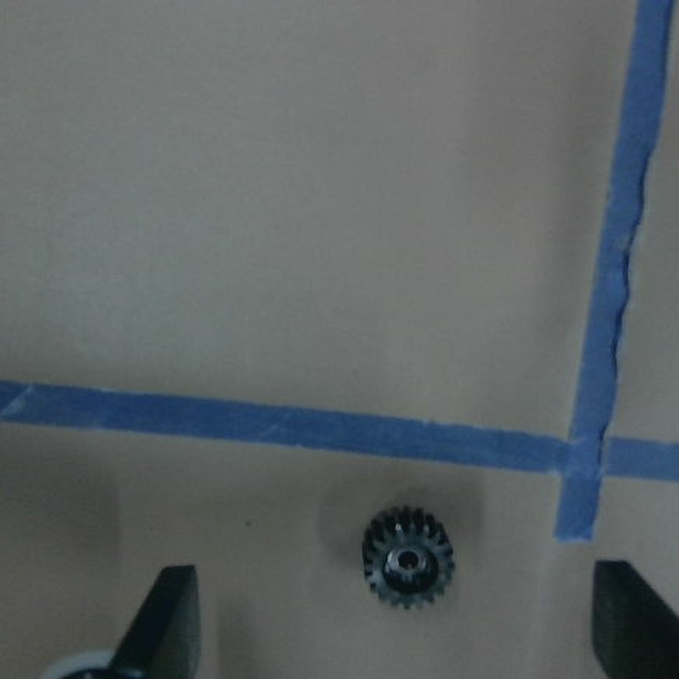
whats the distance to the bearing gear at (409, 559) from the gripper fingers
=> About 0.6 centimeters from the bearing gear at (409, 559).
